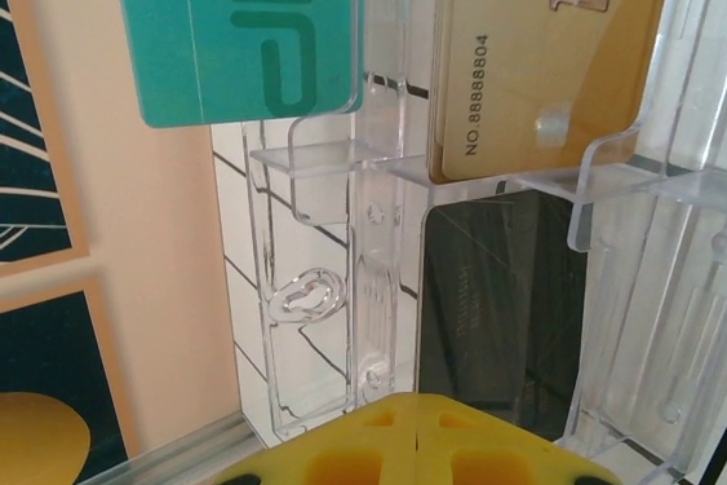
Is a left pan the correct fix for the black VIP card at (500, 272) being off-centre? no
To push the black VIP card at (500, 272) toward the teal card at (242, 9), should I put my hand on the left or right side of the black VIP card at (500, 272), as seen from the camera? right
Scrolling through this picture from its upper end, which of the teal card at (242, 9) or the black VIP card at (500, 272) do you come across first? the teal card
